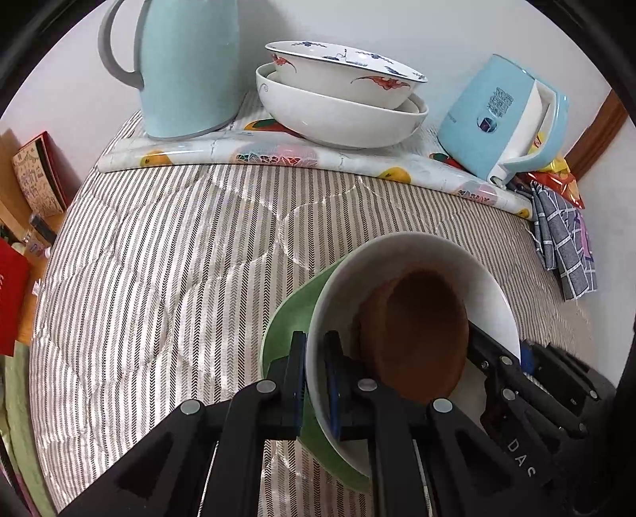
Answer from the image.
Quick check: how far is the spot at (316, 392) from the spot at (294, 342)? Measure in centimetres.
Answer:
around 2.3 centimetres
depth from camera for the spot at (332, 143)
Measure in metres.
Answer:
around 0.210 metres
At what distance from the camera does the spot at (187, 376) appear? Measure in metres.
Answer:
around 0.135 metres
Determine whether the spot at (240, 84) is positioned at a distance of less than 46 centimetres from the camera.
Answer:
yep
